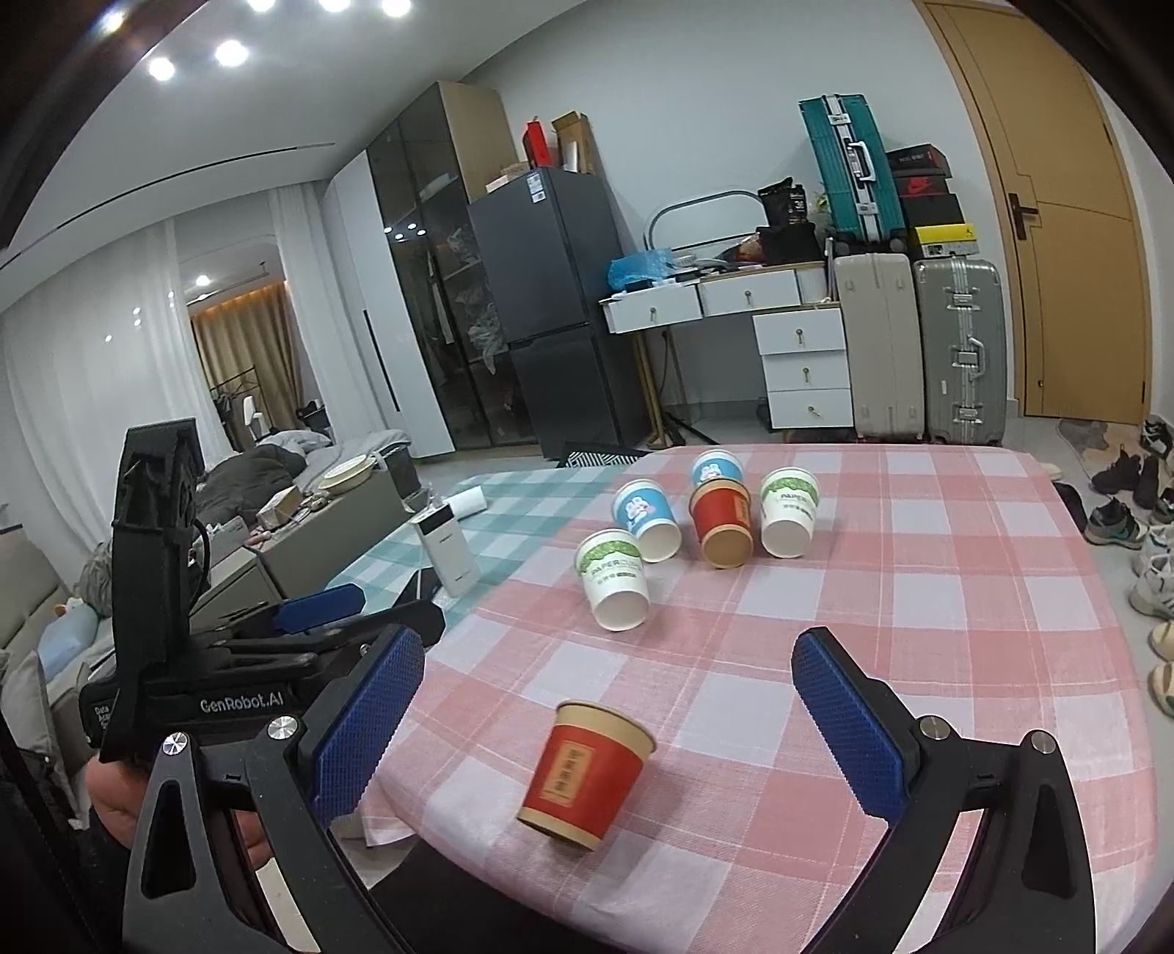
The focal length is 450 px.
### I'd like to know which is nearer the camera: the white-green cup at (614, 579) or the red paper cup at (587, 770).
red paper cup

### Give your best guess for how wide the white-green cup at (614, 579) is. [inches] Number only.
2.4

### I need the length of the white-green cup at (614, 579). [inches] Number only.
4.0

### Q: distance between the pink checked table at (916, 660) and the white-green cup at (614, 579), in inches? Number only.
10.4

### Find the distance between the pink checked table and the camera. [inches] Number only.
10.1

